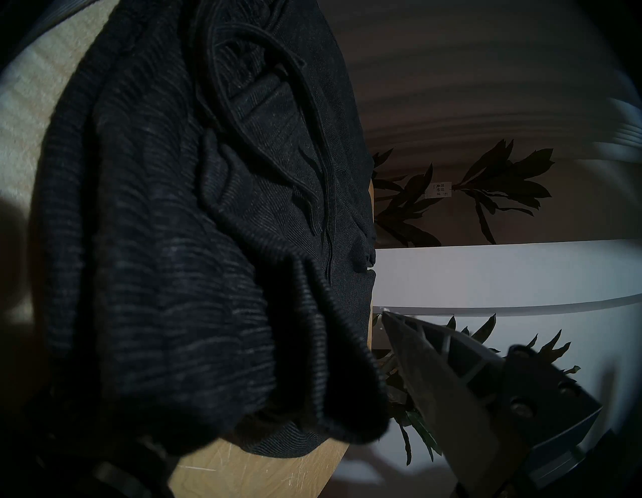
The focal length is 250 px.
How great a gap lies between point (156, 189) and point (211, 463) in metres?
0.124

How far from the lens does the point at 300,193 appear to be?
0.162 m

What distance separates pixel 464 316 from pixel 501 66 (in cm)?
110.9

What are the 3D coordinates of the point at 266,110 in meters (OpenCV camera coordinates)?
(-0.022, -0.063, 0.107)

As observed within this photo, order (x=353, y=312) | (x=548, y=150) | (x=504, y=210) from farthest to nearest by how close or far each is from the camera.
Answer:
(x=504, y=210) → (x=548, y=150) → (x=353, y=312)

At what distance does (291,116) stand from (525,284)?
900 mm

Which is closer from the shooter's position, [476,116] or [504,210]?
[476,116]

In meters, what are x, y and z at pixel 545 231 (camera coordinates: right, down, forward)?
(1.183, -0.081, 1.075)

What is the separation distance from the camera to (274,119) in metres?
0.116

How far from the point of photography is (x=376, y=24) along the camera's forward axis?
68.0cm

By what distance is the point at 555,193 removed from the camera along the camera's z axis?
1.129 meters

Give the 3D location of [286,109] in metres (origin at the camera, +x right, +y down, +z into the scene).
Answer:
(-0.015, -0.074, 0.125)

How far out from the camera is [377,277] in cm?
85.4

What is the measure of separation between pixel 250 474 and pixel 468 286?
823 millimetres

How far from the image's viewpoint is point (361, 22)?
67.8cm

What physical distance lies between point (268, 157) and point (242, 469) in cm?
16.9

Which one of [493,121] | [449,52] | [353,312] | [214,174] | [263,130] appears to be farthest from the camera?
[493,121]

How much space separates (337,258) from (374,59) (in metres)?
0.895

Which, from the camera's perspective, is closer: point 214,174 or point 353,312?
point 214,174

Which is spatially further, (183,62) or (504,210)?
(504,210)

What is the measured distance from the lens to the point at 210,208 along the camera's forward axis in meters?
0.074

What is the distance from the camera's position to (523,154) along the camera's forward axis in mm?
1153

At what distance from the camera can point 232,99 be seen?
0.293 feet
